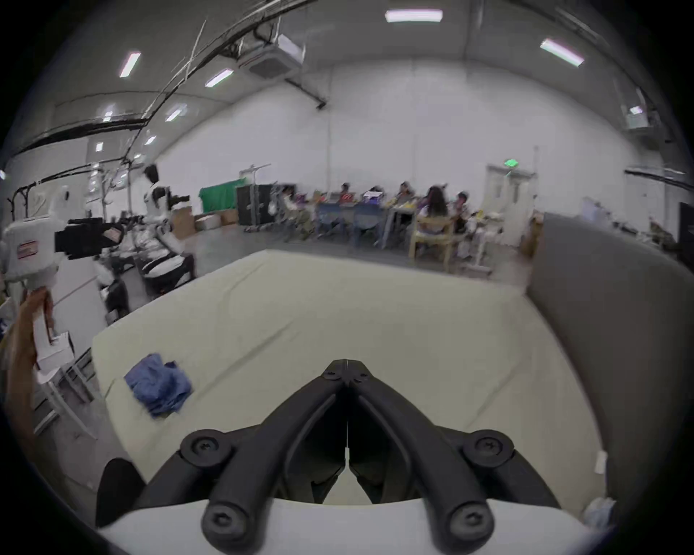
Tell me: the point at x=280, y=139 or the point at x=439, y=401, which is nearer the camera?
Answer: the point at x=439, y=401
Is the point at x=265, y=314 further back in the scene than the point at x=320, y=296?
Answer: no
At what distance from the camera does the point at x=374, y=296 appear? Round it.
Answer: 103 centimeters
Need depth of the point at x=405, y=288 from the camera. Round it.
Answer: 113 centimeters
What is the depth value of the point at x=175, y=302? Round it.
Answer: 86 centimeters
What's the spatial distance between the point at x=374, y=296 and the point at x=320, y=296? Round it.
Answer: 27 centimeters
